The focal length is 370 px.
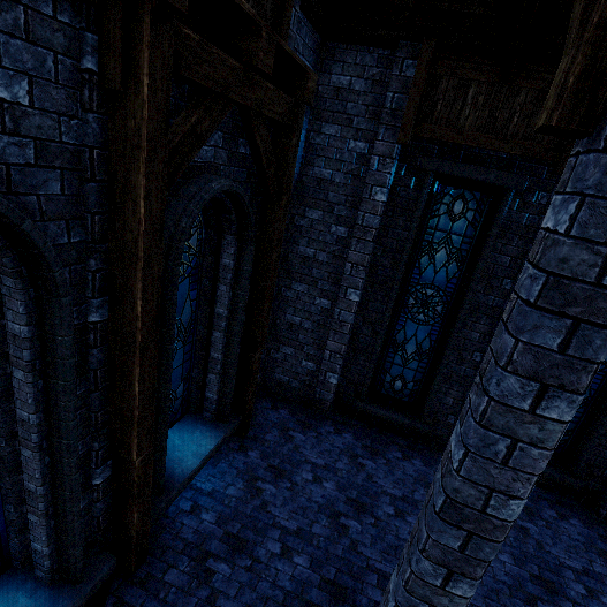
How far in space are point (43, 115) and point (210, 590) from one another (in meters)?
5.25

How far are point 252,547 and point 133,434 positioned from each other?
2.72m

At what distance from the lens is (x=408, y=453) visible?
761 centimetres

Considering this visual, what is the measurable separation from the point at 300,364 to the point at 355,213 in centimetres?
346

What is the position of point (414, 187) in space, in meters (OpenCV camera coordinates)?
(2.01, -2.09, 6.69)

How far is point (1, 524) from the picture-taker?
11.6 ft

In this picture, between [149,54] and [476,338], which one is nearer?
[149,54]

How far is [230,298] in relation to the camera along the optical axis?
18.8 feet

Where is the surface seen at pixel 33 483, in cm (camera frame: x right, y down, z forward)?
(-238, 159, 326)

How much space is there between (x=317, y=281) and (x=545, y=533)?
20.3 feet

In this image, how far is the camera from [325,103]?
6.63 meters

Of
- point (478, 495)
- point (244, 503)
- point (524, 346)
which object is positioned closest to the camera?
point (524, 346)

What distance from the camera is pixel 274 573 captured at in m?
4.84

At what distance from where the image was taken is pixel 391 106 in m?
6.24

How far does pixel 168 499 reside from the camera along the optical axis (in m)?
4.96

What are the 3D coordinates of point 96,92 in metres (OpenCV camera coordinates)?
(-1.49, -1.51, 2.76)

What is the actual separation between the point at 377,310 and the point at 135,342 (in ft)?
16.8

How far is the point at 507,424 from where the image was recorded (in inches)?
87.0

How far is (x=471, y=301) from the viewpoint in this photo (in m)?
6.78

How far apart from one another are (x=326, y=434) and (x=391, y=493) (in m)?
1.75

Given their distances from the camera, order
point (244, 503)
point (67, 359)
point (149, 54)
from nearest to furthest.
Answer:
point (149, 54) < point (67, 359) < point (244, 503)

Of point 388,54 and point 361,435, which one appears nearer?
point 388,54

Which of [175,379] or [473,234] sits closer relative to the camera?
[175,379]
